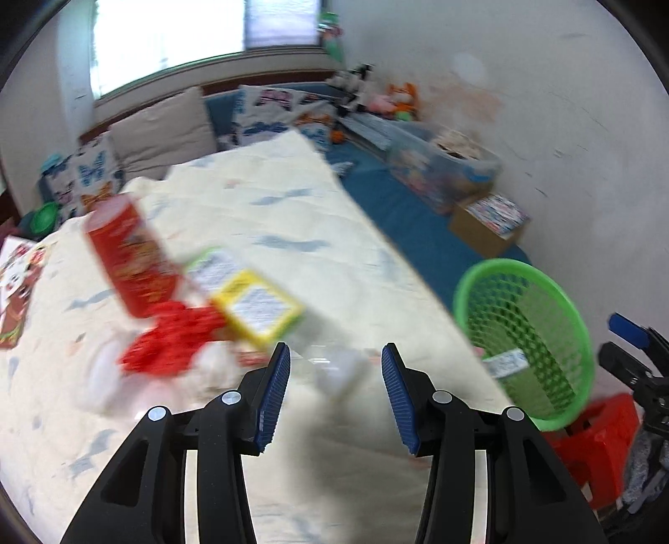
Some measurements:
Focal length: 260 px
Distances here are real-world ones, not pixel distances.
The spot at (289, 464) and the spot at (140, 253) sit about 20 centimeters from each other.
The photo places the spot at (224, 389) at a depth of 14 centimeters.
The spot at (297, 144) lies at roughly 45 centimeters from the camera.
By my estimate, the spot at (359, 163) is 114 centimeters from the camera.
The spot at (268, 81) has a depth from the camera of 134 centimeters.
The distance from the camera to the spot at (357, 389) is 19 centimeters.
